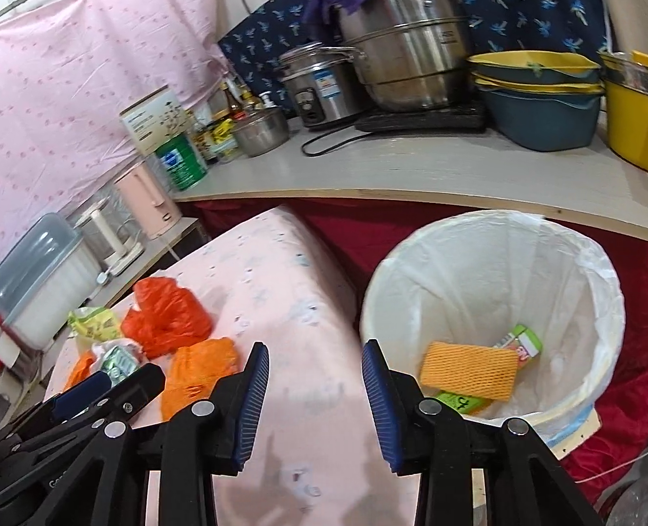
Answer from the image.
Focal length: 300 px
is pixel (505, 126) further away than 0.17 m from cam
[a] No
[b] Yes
[b]
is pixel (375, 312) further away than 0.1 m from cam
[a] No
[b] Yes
[b]
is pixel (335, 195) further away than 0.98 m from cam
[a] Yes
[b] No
[b]
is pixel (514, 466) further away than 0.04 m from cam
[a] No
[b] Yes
[b]
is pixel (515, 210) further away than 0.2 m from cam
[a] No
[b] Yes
[b]
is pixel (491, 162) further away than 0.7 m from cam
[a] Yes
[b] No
[b]
